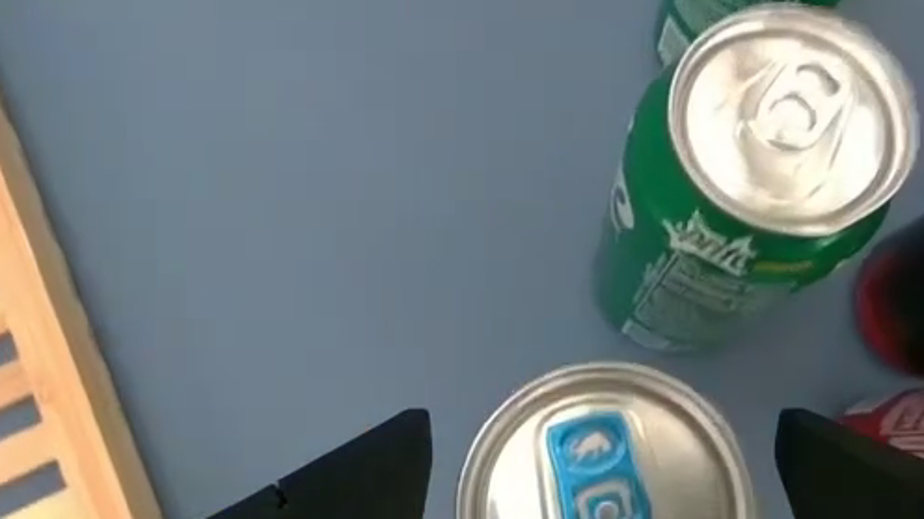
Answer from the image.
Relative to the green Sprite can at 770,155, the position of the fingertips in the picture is lower.
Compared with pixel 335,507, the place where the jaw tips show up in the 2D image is higher.
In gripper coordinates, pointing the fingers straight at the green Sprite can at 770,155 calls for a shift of 0.04 meters right and 0.05 meters up.
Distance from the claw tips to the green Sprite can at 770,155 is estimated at 0.07 meters.
